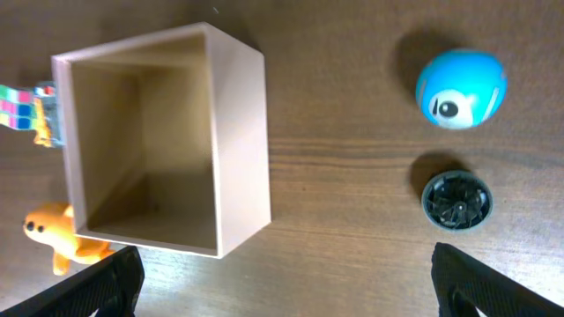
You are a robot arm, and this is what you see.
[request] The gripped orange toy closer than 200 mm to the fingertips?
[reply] No
